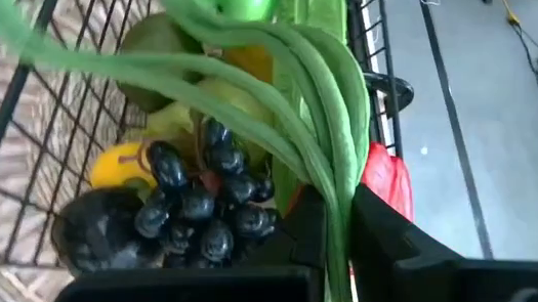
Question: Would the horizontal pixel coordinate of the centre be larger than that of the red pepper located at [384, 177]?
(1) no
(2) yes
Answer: (1) no

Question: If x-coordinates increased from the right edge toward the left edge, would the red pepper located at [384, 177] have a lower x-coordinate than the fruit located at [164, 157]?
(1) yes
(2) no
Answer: (1) yes

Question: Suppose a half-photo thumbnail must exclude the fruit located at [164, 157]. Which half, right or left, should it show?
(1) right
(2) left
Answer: (1) right

